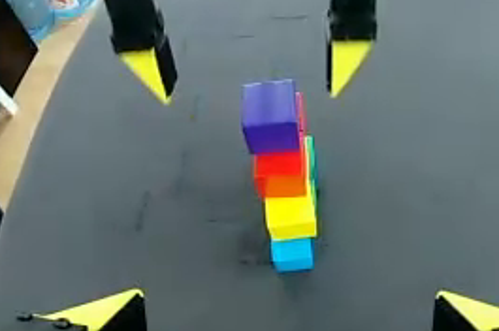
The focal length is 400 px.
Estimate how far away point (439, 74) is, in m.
0.410
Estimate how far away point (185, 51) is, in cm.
46.5
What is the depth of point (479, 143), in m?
0.360
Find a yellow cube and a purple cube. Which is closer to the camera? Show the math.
Yellow cube: pixel (289, 215), depth: about 25.1 cm
Purple cube: pixel (272, 106), depth: about 22.3 cm
Depths: 22.3 < 25.1
Closer to the camera: purple cube
